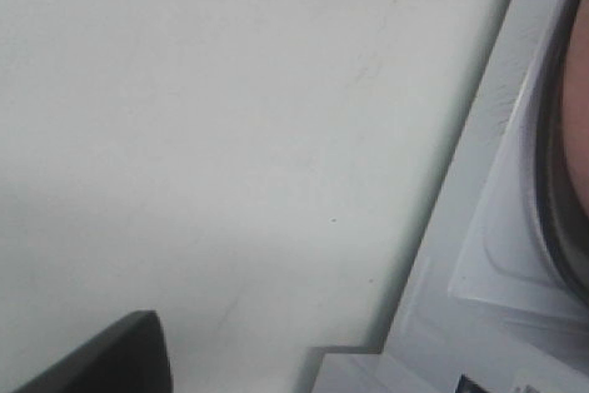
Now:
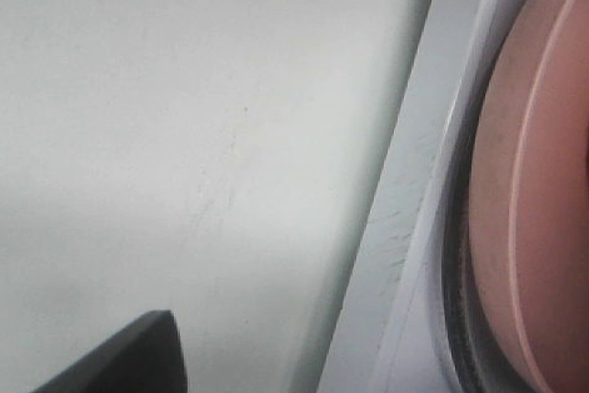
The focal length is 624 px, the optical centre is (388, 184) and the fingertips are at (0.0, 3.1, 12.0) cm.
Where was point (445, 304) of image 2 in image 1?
[535, 159]
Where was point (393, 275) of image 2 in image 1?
[498, 130]
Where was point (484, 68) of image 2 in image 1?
out of view
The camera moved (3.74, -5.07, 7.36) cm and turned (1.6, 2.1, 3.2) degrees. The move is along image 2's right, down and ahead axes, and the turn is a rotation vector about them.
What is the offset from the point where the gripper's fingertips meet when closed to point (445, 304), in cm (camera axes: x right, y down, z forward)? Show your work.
Same point in image 1: (535, 159)
Lens distortion: small
Without the rotation = (535, 159) rotated by (-1.6, -2.1, -3.2) degrees = (510, 169)
Shift in y = 169 - 304 = -135 px
Pixels from centre = 169 - 184 = -15 px
Depth = (focal length × move down - pixels from centre × move ahead) / shift = (624 × (-5.07) - (-15) × 7.36) / (-135) = (-3163.68 - (-110.4)) / (-135) = -3053.28 / (-135) = 22.6 cm
Right of the camera = (x - centre x) × depth / focal length = (445 - 388) × 22.6 / 624 = 2.1 cm
Down from the camera = (y - centre y) × depth / focal length = (304 - 184) × 22.6 / 624 = 4.3 cm
From the fingertips = (right, down, depth) - fingertips = (2.1, 4.3, 22.6) - (0.0, 3.1, 12.0) = (2.1, 1.2, 10.6) cm
Would the fingertips close on that exact spot? no
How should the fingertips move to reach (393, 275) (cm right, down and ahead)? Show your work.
Same point in image 1: (498, 130)
Lens distortion: small
Without the rotation = (498, 130) rotated by (-1.6, -2.1, -3.2) degrees = (472, 142)
Shift in y = 142 - 275 = -133 px
Pixels from centre = 142 - 184 = -42 px
Depth = (focal length × move down - pixels from centre × move ahead) / shift = (624 × (-5.07) - (-42) × 7.36) / (-133) = (-3163.68 - (-309.12)) / (-133) = -2854.56 / (-133) = 21.5 cm
Right of the camera = (x - centre x) × depth / focal length = (393 - 388) × 21.5 / 624 = 0.2 cm
Down from the camera = (y - centre y) × depth / focal length = (275 - 184) × 21.5 / 624 = 3.1 cm
From the fingertips = (right, down, depth) - fingertips = (0.2, 3.1, 21.5) - (0.0, 3.1, 12.0) = (0.2, 0.0, 9.5) cm
Would the fingertips close on that exact spot? no
